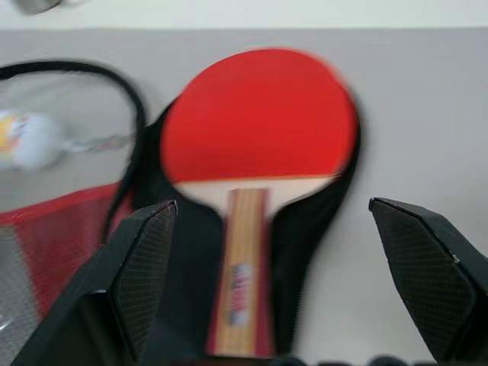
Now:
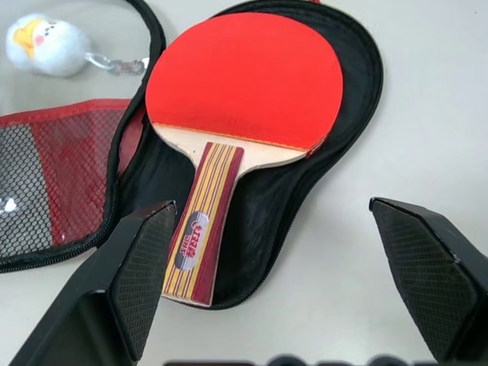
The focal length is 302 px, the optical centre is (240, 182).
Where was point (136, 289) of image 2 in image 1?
on the gripper
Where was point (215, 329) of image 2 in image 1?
out of view
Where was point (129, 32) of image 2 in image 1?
[105, 112]
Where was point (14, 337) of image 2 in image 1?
out of view
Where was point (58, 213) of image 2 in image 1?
hidden
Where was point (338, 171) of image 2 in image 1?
[334, 228]
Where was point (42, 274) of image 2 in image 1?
out of view
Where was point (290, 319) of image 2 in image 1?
out of view
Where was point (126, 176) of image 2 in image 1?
hidden
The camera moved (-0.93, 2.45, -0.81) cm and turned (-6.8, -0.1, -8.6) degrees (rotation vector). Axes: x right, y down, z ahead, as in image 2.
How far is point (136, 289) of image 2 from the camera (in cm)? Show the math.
Same point in image 1: it moves with the camera, so can't triangulate
Depth by eye ≈ 7.0 cm
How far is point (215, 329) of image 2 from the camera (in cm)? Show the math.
Same point in image 1: out of view, so can't triangulate
Depth by eye ≈ 17.4 cm
